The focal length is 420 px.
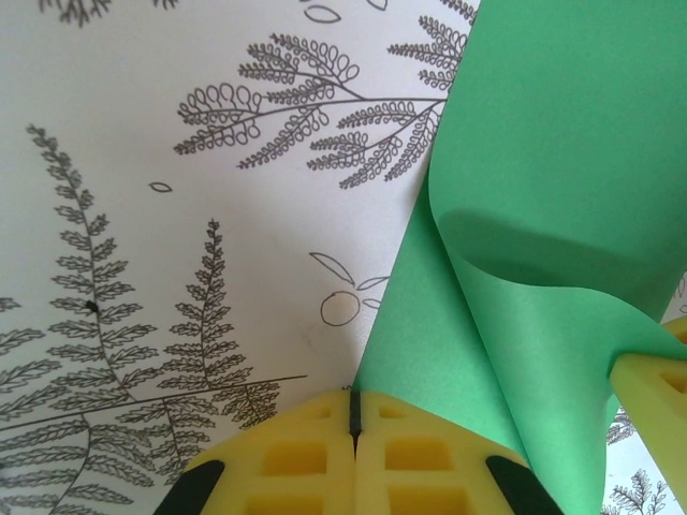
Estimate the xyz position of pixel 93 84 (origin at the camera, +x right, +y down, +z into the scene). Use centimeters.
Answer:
(-3.8, -2.6, 6.1)

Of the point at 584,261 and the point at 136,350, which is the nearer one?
the point at 136,350

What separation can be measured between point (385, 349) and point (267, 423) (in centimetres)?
3.1

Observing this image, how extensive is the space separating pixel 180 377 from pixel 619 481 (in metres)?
0.157

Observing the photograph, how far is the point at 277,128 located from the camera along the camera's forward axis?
73 millimetres

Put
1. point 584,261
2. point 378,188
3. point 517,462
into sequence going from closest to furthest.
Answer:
point 517,462 → point 378,188 → point 584,261

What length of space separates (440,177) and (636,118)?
56mm

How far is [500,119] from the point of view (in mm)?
88

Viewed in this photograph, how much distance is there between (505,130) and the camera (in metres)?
0.089

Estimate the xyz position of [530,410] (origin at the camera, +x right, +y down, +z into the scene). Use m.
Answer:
(0.046, 0.038, 0.105)

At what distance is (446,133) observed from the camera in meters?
0.085

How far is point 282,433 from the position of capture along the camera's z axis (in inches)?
2.81

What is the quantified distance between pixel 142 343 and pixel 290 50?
0.187 feet

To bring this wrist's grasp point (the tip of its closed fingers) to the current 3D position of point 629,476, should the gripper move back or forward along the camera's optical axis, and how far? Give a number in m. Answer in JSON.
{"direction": "forward", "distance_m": 0.056}

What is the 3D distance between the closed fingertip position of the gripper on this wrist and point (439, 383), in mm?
22

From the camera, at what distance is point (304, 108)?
0.073 m

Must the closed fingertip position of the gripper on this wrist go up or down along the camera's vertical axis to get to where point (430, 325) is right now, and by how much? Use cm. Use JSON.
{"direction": "up", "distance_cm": 1.9}

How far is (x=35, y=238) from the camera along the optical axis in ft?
0.210

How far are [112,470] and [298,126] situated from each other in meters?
0.073

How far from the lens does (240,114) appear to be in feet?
0.229

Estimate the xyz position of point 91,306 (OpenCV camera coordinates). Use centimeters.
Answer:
(-4.3, 0.8, 6.9)

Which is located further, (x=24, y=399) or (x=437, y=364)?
(x=437, y=364)

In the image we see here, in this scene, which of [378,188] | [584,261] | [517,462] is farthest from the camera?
[584,261]

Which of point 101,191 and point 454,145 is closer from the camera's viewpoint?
point 101,191

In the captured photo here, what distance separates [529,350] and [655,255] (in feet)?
0.180

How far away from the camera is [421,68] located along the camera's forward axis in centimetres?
7.9

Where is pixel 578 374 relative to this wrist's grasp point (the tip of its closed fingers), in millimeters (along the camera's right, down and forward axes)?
(55, -6, 8)
